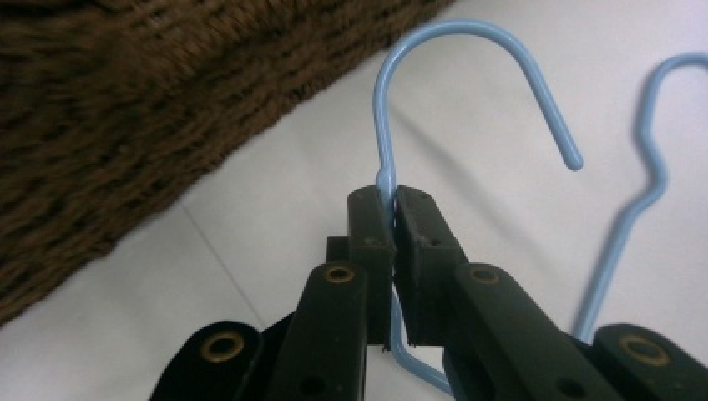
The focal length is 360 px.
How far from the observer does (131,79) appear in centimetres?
9.0

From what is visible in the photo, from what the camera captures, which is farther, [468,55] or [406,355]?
[468,55]

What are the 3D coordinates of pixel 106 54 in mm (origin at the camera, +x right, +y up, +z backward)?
(-55, 32, -80)

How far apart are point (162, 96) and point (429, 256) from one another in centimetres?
9.6

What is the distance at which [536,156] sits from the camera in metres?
0.15

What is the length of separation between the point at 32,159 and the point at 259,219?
72 mm

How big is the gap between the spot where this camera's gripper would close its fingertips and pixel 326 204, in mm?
41

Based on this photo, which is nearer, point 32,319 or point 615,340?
point 615,340

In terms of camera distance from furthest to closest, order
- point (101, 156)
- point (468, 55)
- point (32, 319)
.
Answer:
1. point (468, 55)
2. point (32, 319)
3. point (101, 156)

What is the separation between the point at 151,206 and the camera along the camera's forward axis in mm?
139

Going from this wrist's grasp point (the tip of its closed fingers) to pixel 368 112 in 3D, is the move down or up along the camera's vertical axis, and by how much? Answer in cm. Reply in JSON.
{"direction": "up", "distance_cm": 4.5}

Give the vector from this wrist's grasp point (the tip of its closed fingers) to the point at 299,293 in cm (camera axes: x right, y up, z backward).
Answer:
(-2.9, -2.9, -2.5)

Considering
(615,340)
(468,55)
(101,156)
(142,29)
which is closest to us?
(615,340)

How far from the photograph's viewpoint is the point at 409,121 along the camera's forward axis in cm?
15.9

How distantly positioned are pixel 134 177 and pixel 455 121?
128 mm

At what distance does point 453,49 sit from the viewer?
170 millimetres

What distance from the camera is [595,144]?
0.15m

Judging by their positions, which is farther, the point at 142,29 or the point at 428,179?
the point at 428,179

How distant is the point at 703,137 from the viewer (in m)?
0.15

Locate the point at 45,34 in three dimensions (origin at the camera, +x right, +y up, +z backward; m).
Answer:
(-0.059, 0.032, -0.069)

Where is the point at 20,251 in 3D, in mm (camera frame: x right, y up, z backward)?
(-107, -17, -116)

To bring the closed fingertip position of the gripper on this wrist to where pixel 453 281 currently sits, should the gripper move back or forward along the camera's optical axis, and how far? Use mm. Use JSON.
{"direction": "back", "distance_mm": 42}

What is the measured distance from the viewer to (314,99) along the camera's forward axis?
0.16 metres

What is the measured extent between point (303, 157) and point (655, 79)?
159mm

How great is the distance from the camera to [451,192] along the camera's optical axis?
14.8cm

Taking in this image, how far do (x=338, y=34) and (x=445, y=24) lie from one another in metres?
0.05

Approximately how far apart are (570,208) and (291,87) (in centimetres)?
12.2
